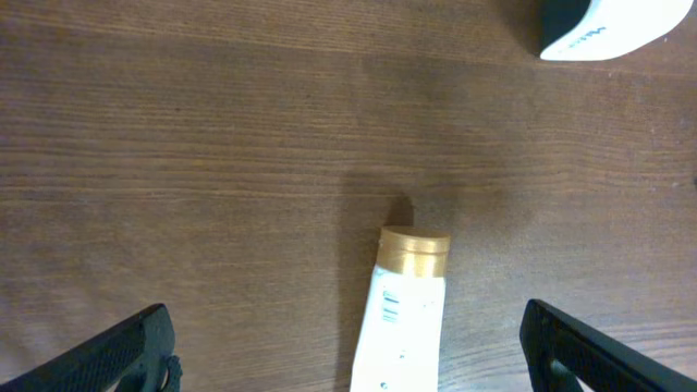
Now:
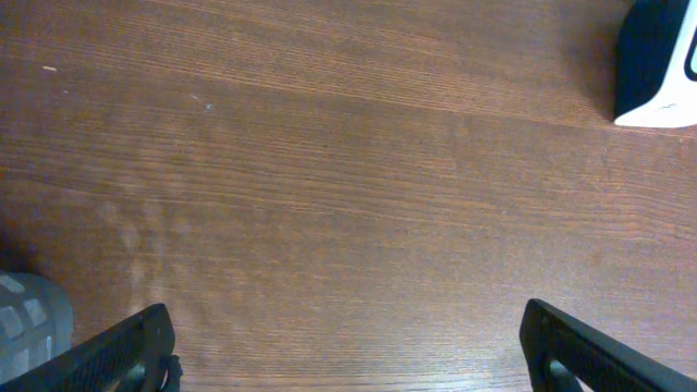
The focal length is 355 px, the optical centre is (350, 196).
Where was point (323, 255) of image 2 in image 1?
[193, 254]
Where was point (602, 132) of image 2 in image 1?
[528, 69]
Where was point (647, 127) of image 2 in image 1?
[575, 61]
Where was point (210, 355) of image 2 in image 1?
out of view
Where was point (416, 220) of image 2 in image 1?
[312, 196]
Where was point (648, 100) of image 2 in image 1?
[576, 24]
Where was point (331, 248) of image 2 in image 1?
[203, 244]
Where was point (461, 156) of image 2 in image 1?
[362, 109]
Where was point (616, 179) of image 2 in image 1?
[545, 124]
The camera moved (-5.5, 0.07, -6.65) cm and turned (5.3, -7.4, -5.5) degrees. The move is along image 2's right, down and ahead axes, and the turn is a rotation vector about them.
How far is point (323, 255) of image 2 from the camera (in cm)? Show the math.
In image 1: (193, 254)
Lens distortion: small
Without the rotation = (193, 254) rotated by (-5.3, 7.4, 5.5) degrees = (237, 272)
Shift in x = 237 - 323 = -86 px
Pixels from centre = 237 - 350 = -113 px
Depth = (focal length * move right - pixels from centre * move ahead) / shift = (355 * (-5.5) - (-113) * (-6.65)) / (-86) = (-1952.5 - 751.45) / (-86) = -2703.95 / (-86) = 31.4 cm
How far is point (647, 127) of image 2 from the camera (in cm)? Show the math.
In image 1: (575, 61)
Lens distortion: small
Without the rotation = (575, 61) rotated by (-5.3, 7.4, 5.5) degrees = (649, 112)
Shift in y = 112 - 127 = -15 px
Pixels from centre = 112 - 196 = -84 px
Depth = (focal length * move down - pixels from centre * move ahead) / shift = (355 * 0.07 - (-84) * (-6.65)) / (-15) = (24.85 - 558.6) / (-15) = -533.75 / (-15) = 35.6 cm
